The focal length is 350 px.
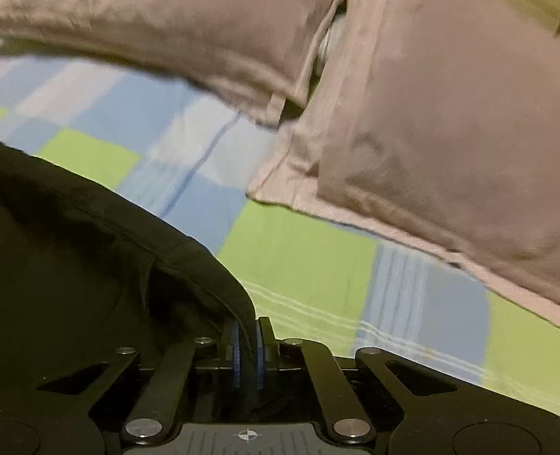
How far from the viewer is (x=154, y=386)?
7.0 centimetres

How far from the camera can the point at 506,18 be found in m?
0.383

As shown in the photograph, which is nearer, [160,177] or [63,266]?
[63,266]

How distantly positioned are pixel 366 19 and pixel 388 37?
0.051m

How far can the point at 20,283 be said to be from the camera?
0.219 metres

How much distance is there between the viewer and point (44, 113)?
42.3cm

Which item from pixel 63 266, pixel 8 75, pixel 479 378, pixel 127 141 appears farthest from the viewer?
pixel 8 75

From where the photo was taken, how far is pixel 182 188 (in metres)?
0.369

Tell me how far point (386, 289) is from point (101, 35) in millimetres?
587

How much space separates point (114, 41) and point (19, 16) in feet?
0.953

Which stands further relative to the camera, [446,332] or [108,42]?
[108,42]

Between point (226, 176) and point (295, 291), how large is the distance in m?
0.153

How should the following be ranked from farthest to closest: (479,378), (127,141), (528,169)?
(127,141)
(528,169)
(479,378)

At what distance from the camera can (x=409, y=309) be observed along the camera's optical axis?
315 millimetres

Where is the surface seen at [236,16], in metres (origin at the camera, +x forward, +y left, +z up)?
(0.425, 0.054, 0.290)

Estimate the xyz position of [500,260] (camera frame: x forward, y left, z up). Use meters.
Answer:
(0.348, -0.252, -0.034)

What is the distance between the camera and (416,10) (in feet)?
1.290

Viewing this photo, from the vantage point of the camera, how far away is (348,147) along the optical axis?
368 millimetres

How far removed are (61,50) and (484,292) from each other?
2.636 feet

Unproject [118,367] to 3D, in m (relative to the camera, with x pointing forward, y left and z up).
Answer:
(0.077, 0.040, -0.035)

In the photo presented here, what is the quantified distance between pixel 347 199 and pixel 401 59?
188mm

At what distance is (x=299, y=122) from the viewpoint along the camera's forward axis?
0.417m

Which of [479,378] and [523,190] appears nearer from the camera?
[479,378]
